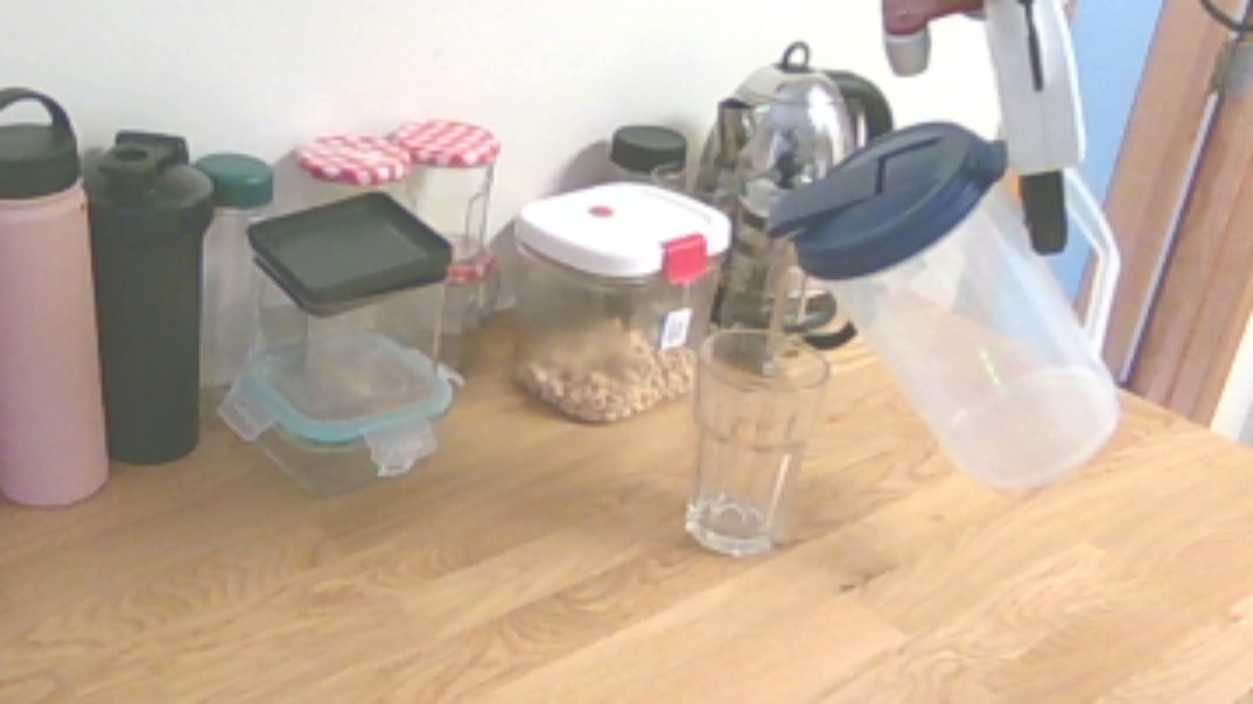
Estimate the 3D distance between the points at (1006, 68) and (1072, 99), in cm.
3.4
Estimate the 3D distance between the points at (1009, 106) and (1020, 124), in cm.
1.0
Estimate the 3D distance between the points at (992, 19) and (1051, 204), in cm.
14.5
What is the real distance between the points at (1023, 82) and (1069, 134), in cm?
3.5
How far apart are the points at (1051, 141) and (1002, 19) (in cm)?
6.5
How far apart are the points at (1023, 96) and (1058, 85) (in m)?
0.016
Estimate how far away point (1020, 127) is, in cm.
66.8
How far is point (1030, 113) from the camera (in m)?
0.663
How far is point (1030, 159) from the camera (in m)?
0.674
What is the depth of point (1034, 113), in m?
0.662
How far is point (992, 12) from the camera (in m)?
0.683
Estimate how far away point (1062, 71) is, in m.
0.651
